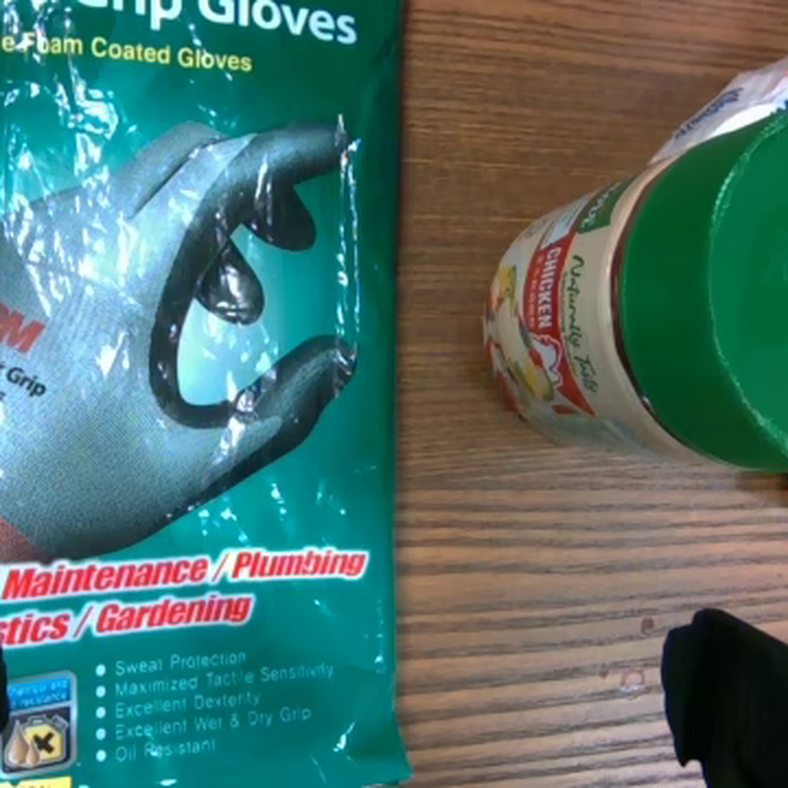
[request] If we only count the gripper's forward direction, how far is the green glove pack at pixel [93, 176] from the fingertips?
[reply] 90 millimeters
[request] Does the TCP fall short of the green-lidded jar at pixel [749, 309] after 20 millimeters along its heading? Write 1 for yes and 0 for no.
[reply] 1
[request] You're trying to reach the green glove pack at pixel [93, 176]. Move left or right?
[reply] left
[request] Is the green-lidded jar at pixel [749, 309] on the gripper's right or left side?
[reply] right
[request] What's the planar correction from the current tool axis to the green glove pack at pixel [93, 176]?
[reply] left by 55 millimeters; up by 47 millimeters
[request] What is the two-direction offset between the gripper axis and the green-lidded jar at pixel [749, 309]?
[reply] right by 67 millimeters; up by 34 millimeters
